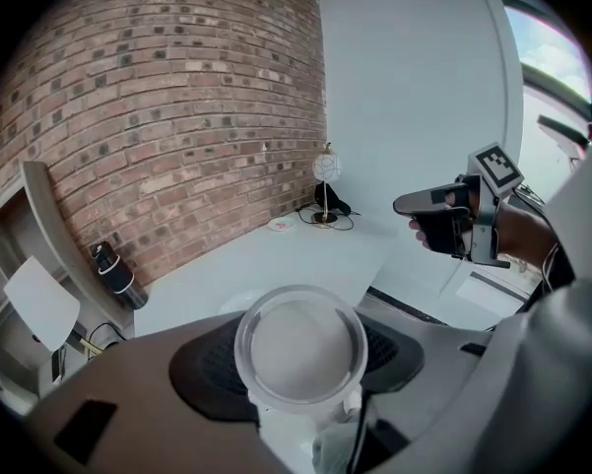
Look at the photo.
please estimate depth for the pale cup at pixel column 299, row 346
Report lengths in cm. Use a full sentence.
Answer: The depth of the pale cup at pixel column 299, row 346 is 8.7 centimeters.
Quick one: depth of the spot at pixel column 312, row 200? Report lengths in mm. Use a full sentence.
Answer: The estimated depth of the spot at pixel column 312, row 200 from the camera is 1060 millimeters.
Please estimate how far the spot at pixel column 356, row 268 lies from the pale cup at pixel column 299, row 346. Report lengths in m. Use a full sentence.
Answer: The direct distance between the spot at pixel column 356, row 268 and the pale cup at pixel column 299, row 346 works out to 0.471 meters.
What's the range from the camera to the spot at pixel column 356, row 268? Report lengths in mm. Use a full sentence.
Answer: In camera coordinates, the spot at pixel column 356, row 268 has a depth of 505 millimeters.
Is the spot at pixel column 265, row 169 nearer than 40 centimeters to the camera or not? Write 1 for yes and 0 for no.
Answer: 0
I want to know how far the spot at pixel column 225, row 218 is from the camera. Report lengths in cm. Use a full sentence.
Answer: The depth of the spot at pixel column 225, row 218 is 63.3 centimeters.
